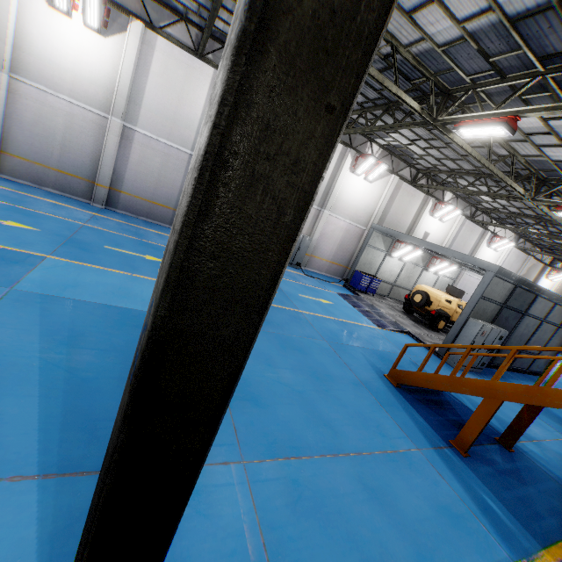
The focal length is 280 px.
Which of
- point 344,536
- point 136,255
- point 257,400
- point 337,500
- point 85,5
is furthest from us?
point 85,5

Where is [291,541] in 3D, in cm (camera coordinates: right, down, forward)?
(12, 311, 336)

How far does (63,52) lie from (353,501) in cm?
1746

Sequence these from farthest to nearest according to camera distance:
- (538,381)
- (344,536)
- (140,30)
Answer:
1. (140,30)
2. (538,381)
3. (344,536)

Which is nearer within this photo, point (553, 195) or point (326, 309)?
point (326, 309)

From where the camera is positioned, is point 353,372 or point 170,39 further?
point 170,39

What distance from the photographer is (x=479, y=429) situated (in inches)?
244

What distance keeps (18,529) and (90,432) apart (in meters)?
1.10

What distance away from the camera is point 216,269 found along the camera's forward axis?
3.40 feet

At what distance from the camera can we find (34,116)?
11773 mm

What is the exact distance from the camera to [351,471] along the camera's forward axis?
4691 millimetres

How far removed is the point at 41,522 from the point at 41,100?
15.3m

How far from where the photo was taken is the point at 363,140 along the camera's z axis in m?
17.4

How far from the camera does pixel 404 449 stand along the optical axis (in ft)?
18.8

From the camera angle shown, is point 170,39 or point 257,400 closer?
point 257,400

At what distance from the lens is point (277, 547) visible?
10.6 feet

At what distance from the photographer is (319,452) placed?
4785 millimetres

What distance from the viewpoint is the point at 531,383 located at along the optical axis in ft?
48.0

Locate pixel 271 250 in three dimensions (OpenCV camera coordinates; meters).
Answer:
(-0.04, -0.12, 1.08)

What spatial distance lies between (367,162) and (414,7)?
10.2 m

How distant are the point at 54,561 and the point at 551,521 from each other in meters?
8.12

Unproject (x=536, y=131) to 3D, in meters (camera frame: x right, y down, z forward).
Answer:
(9.07, -5.32, 9.99)

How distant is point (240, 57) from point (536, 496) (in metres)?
9.21
